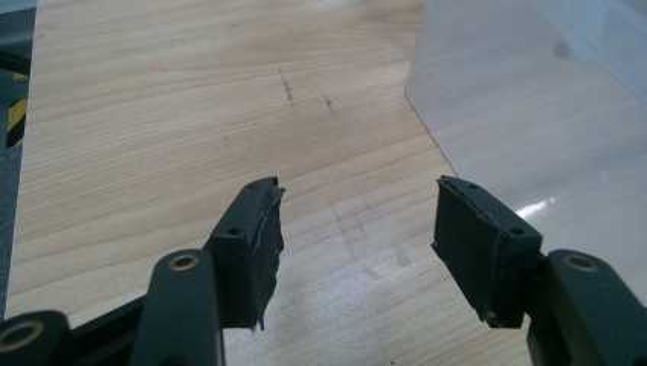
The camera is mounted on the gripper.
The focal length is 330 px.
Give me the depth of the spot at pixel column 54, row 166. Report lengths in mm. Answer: 175
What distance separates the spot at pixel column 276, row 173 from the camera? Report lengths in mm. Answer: 174
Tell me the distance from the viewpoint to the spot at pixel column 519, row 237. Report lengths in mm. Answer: 69
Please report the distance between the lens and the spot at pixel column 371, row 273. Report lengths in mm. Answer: 148
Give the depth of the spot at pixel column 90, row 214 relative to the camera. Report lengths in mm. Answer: 162
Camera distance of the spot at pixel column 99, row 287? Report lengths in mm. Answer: 144
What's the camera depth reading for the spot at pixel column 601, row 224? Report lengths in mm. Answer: 125
